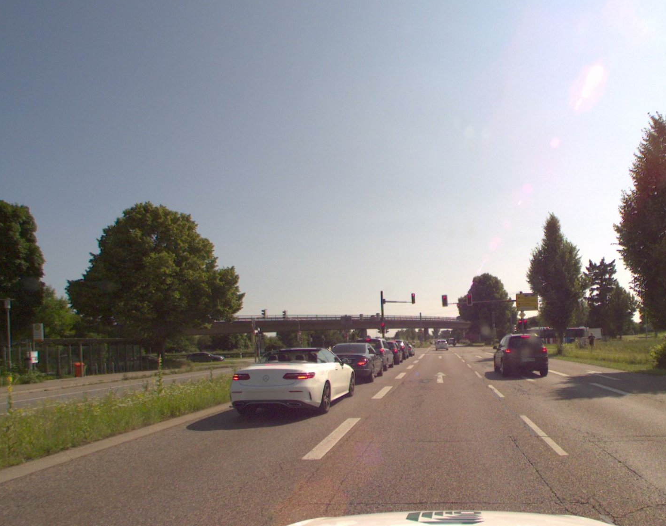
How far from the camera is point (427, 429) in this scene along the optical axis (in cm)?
718

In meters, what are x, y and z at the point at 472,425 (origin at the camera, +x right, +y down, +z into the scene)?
(2.39, 2.74, 7.28)

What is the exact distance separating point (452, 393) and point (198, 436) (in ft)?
21.9

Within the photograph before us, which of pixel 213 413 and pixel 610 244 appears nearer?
pixel 213 413

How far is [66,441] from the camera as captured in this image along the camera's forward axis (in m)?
7.26

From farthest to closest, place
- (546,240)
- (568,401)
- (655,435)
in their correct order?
(546,240) → (568,401) → (655,435)

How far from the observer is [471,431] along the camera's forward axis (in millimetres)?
6781

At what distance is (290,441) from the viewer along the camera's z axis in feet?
22.8

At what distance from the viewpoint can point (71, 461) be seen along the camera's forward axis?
21.3ft

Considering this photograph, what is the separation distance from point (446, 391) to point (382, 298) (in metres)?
37.1

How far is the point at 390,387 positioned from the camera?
13919mm

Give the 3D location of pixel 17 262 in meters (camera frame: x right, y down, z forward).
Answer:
(-21.46, 0.43, 38.96)

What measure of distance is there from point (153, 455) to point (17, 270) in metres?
37.7

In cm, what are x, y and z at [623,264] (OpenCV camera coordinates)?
(1468, -13, 2082)

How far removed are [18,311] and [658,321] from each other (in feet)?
139

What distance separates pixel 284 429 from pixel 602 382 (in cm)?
1064

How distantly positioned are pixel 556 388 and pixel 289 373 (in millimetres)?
7987

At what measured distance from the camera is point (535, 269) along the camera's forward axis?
120 ft

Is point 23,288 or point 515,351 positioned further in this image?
point 23,288

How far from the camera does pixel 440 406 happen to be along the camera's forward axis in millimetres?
9499

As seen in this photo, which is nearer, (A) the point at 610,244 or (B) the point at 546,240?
(A) the point at 610,244

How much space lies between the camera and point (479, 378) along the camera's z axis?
16216 millimetres

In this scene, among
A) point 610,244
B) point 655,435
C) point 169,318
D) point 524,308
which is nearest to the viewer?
point 655,435
